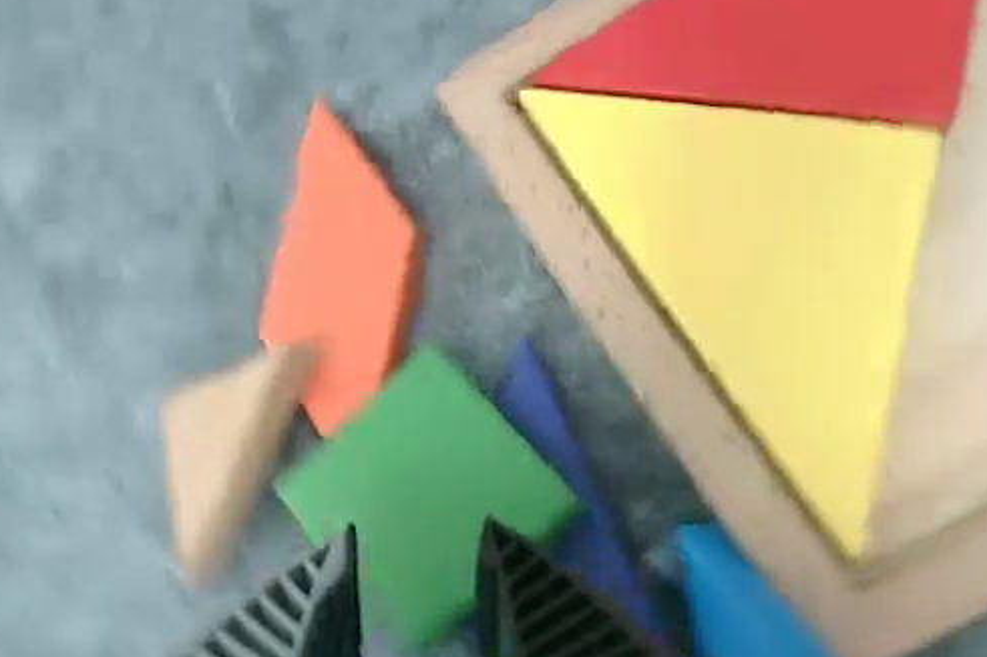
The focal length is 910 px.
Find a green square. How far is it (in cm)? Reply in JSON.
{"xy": [423, 491], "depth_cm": 13.8}
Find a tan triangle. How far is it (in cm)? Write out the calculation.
Pixel: (222, 449)
Edges: (162, 424), (275, 470)
Apparent size = √((275 - 162)² + (470 - 424)²) = 122 px
Actual size ≈ 2.2 cm
Distance = focal length · actual size / apparent size = 910 · 2.2 / 122 = 16.4 cm
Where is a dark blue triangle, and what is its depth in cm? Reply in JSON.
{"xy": [606, 549], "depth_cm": 14.0}
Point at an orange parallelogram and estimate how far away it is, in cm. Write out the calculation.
Pixel: (342, 270)
Edges: (311, 421), (375, 160)
Apparent size = √((375 - 311)² + (421 - 160)²) = 269 px
Actual size ≈ 4.8 cm
Distance = focal length · actual size / apparent size = 910 · 4.8 / 269 = 16.2 cm
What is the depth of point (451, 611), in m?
0.134
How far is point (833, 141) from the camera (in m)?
0.144
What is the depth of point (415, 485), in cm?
13.8
